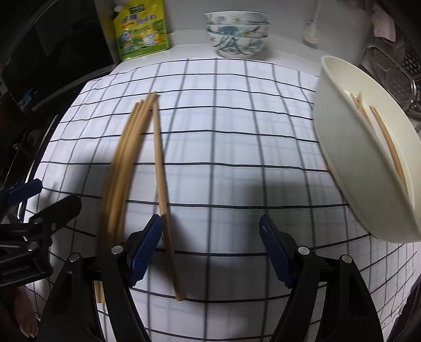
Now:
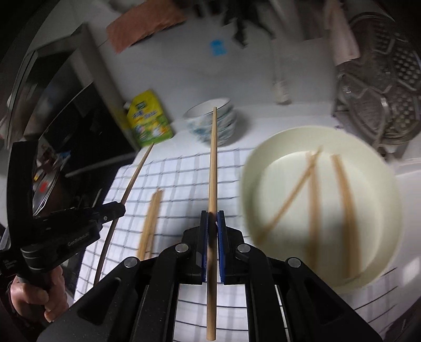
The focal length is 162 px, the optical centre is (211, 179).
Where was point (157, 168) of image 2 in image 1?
[148, 71]
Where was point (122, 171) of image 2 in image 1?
[91, 84]
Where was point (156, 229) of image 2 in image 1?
[146, 154]
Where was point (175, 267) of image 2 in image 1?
on the gripper
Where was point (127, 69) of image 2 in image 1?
out of view
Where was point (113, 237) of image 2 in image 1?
[63, 179]
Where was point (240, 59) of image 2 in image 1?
out of view
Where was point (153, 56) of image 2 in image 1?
out of view
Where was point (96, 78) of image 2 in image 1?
out of view
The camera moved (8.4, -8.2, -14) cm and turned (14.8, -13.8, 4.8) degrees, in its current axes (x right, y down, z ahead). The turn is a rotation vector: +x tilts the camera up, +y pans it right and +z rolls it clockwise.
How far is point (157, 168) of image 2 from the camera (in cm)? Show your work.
Match in image 1: (148, 71)
Lens distortion: too large to triangulate
Depth by eye ~ 41.3 cm
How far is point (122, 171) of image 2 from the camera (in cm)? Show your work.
Match in image 1: (91, 84)
Lens distortion: too large to triangulate
Depth by eye ~ 45.2 cm
